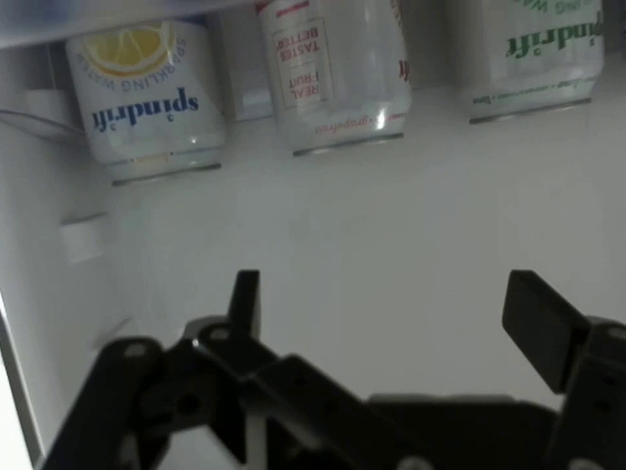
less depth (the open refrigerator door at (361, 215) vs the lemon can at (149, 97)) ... The lemon can
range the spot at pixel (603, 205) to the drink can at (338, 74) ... 20.0 cm
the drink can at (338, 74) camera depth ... 19.8 cm
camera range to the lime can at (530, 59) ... 21.5 cm
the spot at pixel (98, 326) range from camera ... 24.0 cm
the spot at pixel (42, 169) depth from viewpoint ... 21.3 cm
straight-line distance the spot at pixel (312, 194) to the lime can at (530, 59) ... 12.7 cm
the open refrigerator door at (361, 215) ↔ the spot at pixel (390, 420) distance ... 20.5 cm
